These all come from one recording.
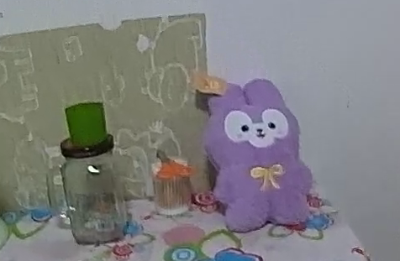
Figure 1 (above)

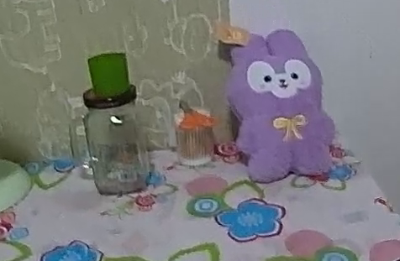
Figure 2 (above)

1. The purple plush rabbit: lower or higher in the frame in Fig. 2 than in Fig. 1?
higher
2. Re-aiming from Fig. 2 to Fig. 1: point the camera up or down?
up
